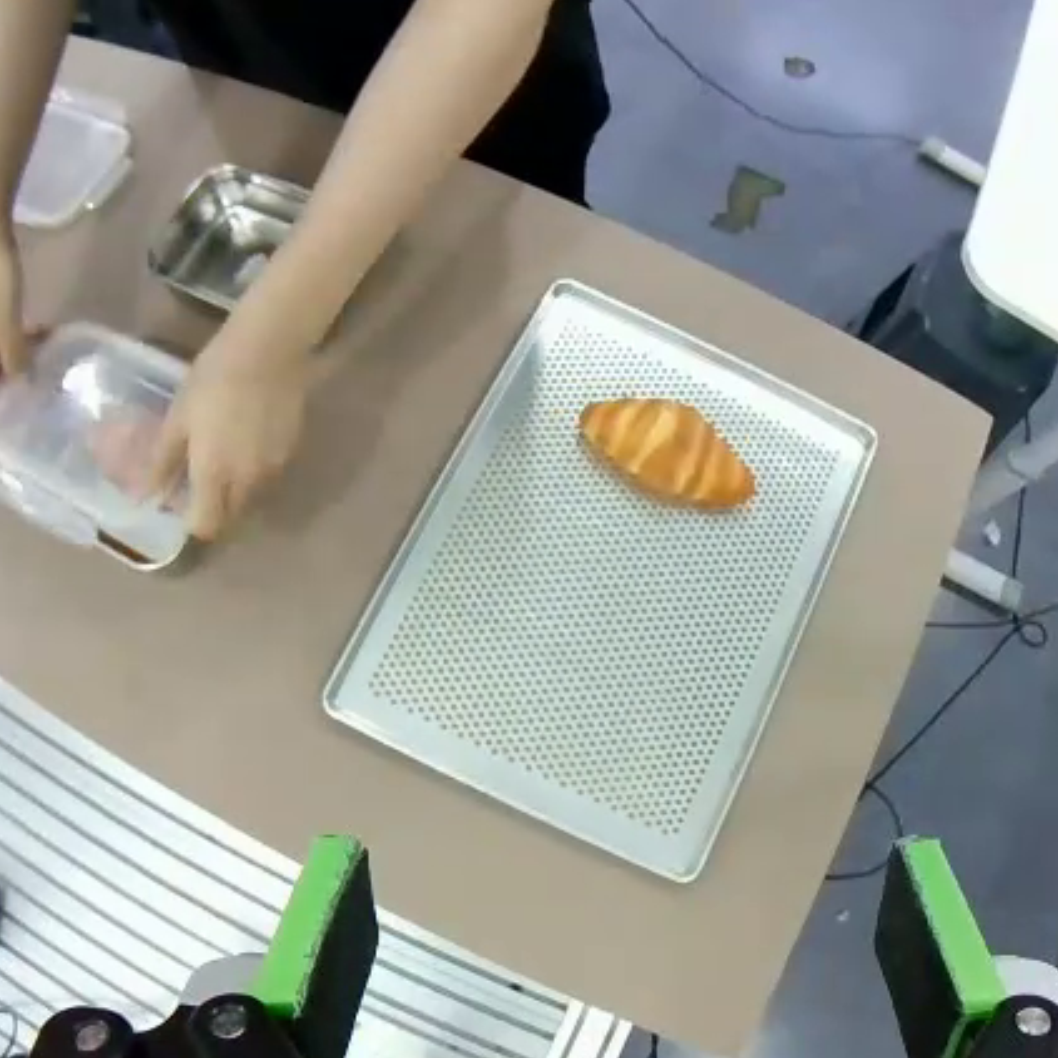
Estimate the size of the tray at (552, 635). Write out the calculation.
Real size ≈ 40.5 cm
Edges: (503, 800), (721, 351)
Size in pixels = √((721 - 503)² + (800 - 351)²) = 499 px
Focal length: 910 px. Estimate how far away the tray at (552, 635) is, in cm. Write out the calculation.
Depth = focal length × real size / size in pixels = 910 × 40.5 / 499 = 73.9 cm
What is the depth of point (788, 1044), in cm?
149.6
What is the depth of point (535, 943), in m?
0.637
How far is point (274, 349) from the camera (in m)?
0.535
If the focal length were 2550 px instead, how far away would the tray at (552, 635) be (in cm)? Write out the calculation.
Depth = focal length × real size / size in pixels = 2550 × 40.5 / 499 = 207.0 cm
